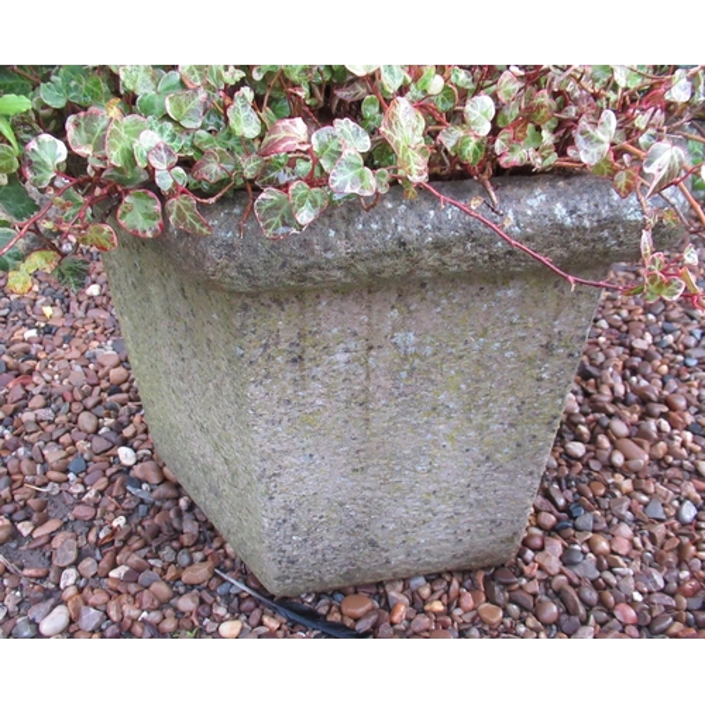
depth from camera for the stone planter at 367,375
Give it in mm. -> 805 millimeters
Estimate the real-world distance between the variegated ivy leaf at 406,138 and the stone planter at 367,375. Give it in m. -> 0.192 meters
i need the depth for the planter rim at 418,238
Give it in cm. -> 70.8 centimeters
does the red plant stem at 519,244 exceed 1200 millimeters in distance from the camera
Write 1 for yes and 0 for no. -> 0
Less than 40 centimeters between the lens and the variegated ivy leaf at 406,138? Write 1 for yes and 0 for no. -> 0
